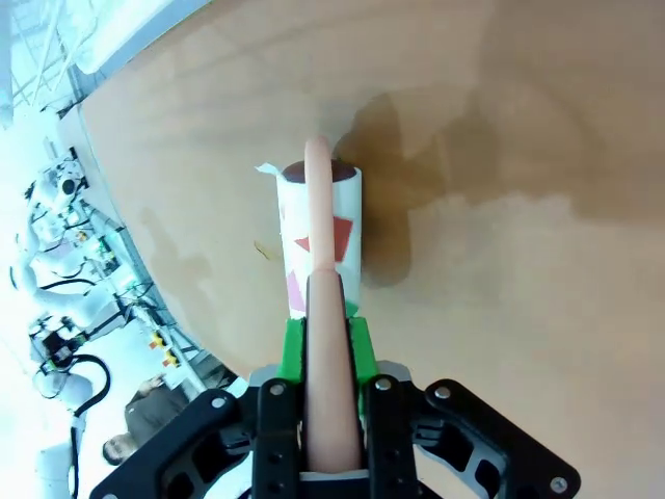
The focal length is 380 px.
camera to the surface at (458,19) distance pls Around 13 centimetres.
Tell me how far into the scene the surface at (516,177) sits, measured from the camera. Around 15 centimetres.
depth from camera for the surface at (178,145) Around 37 centimetres.
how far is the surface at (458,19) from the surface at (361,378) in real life Around 15 centimetres.
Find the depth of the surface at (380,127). Around 19 centimetres.
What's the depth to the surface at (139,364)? Around 344 centimetres.
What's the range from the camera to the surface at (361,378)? Around 12 centimetres.
